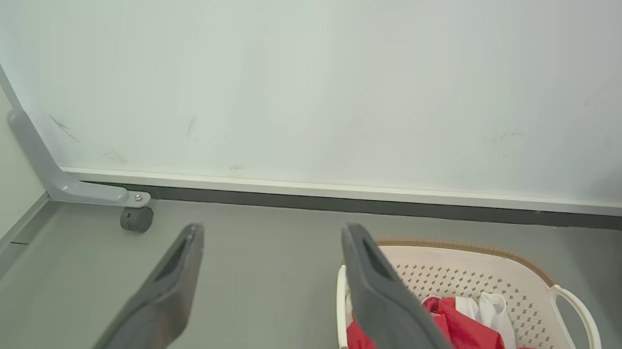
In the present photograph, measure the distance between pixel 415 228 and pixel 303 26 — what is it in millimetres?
447

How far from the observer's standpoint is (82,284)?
0.559 meters

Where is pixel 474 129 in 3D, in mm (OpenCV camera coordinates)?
(283, -76, 655)

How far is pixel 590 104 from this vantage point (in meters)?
0.627

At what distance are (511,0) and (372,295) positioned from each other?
1.933ft

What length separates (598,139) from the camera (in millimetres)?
665

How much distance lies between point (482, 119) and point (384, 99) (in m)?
0.175

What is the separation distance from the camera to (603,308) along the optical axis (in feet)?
2.049

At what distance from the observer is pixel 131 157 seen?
69.0cm

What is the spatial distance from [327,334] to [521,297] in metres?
0.294

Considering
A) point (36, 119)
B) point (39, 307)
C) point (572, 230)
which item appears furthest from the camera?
point (572, 230)

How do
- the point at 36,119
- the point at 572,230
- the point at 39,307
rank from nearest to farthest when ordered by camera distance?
the point at 39,307 < the point at 36,119 < the point at 572,230

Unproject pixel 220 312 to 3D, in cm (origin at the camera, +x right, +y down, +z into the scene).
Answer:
(-15.1, 23.2, 55.0)

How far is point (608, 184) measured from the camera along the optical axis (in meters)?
0.722

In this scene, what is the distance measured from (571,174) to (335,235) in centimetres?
46.1

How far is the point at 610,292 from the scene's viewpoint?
2.137 feet

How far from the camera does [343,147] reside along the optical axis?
2.221ft

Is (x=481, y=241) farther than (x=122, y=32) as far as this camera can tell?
Yes

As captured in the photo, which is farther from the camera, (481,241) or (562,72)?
(481,241)

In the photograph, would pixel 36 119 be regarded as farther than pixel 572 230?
No

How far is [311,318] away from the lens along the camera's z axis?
1.840ft

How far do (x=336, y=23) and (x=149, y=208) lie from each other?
0.482m

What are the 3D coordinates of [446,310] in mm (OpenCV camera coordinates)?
(201, 200, 512)
